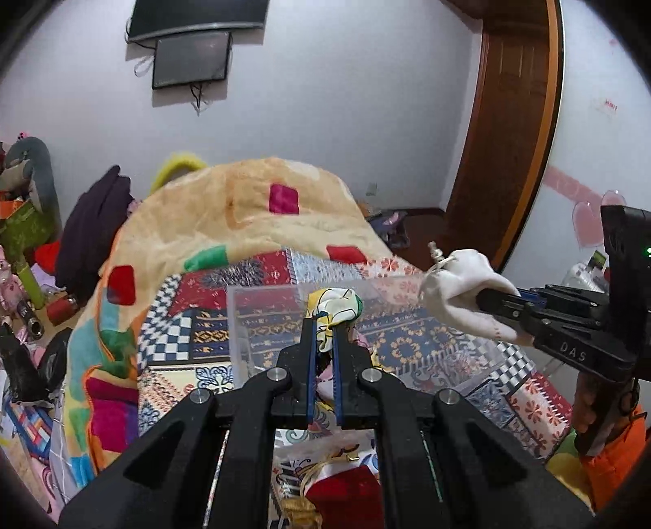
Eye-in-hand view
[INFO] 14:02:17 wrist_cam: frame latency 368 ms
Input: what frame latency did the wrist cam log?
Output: The wrist cam logged a frame latency of 368 ms.
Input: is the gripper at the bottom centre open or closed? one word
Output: Closed
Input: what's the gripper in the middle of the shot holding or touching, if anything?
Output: It's holding a bunched-up patterned cloth with yellow, white and green on it.
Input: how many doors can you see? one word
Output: One
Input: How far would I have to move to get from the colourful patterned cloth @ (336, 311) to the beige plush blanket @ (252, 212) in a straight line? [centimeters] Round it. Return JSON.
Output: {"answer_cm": 53}
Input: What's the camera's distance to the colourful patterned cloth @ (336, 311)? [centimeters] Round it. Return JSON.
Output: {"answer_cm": 13}
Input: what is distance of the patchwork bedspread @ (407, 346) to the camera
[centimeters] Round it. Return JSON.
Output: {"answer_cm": 30}
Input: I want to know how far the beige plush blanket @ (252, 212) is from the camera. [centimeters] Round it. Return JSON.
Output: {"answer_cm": 60}
